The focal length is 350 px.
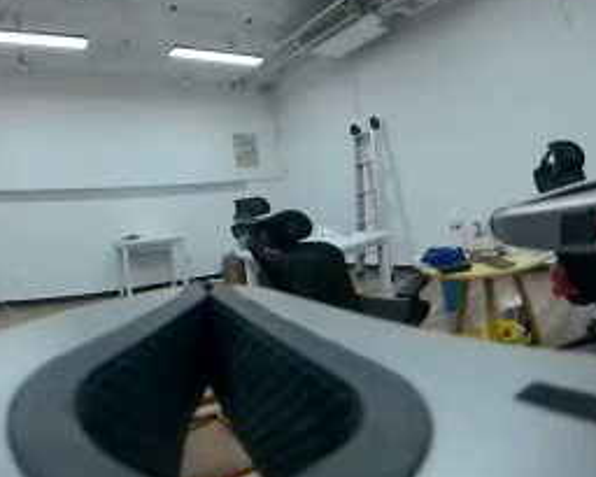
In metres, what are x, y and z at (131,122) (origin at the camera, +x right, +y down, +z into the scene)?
(-2.282, -1.523, 4.313)

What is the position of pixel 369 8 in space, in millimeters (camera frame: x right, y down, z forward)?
(895, -2413, 3331)

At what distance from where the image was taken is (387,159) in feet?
14.26

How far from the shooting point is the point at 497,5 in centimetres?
291.8

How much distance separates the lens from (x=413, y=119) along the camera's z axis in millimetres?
3979

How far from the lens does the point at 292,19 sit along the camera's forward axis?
4.03 meters

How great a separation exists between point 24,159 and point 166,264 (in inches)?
94.01

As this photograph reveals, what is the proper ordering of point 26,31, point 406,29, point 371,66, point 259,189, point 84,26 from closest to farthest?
point 26,31
point 84,26
point 406,29
point 371,66
point 259,189

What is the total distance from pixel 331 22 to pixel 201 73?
222.7cm

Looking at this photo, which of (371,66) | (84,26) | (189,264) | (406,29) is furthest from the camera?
(189,264)

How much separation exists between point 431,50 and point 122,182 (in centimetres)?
421.0

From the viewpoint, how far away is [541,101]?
2.93 m

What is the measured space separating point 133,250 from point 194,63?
9.151 ft

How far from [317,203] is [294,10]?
109.56 inches

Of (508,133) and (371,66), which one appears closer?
(508,133)

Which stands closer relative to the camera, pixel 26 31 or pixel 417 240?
pixel 26 31

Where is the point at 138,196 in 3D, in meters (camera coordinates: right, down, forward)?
(-2.158, -0.490, 4.528)

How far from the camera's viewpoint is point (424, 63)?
368.1 centimetres

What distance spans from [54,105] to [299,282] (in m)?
4.18

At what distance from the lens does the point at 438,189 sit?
3.95 metres

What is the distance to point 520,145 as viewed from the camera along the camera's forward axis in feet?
10.48

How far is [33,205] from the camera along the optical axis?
12.005 feet

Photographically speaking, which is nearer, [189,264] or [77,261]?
[77,261]
